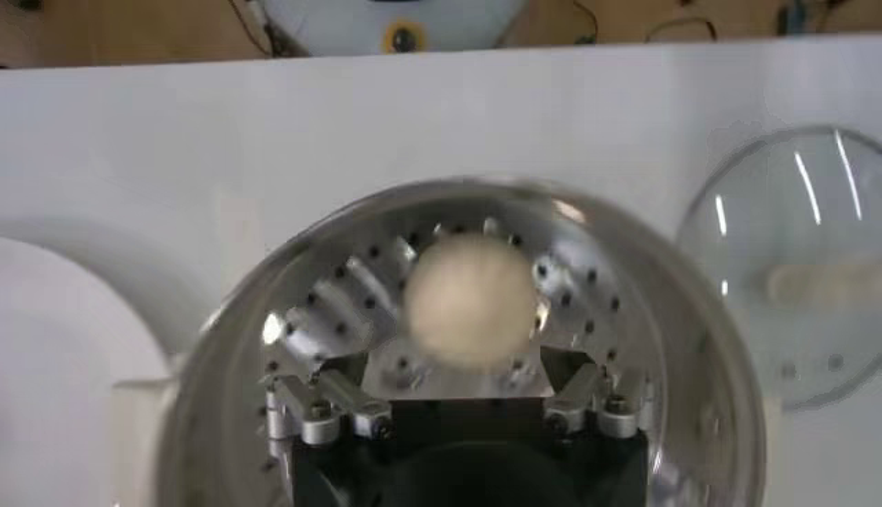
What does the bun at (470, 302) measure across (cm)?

Around 7.8 cm

